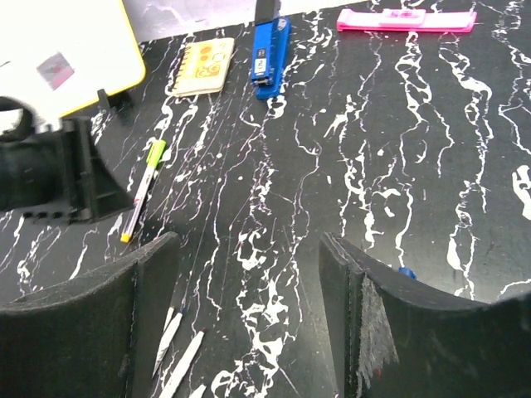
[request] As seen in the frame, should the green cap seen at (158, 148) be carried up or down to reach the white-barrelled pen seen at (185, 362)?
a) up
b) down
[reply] b
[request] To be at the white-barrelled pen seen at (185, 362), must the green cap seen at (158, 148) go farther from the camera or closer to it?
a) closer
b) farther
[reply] a
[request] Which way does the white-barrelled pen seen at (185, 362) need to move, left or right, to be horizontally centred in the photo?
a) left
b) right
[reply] b
